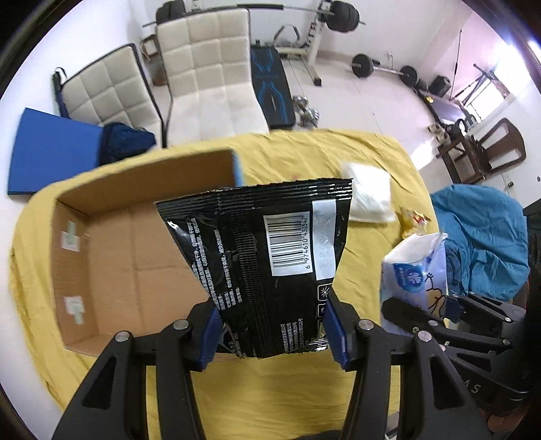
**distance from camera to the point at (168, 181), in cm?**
Its depth is about 32.2 cm.

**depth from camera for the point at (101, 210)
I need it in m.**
Somewhere near 0.326 m.

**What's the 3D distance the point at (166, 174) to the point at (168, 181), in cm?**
I get 2.3 cm.

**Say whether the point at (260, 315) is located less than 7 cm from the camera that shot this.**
Nope

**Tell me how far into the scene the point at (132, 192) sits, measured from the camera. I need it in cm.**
Depth: 31.9 cm.

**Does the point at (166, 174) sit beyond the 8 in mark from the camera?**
Yep

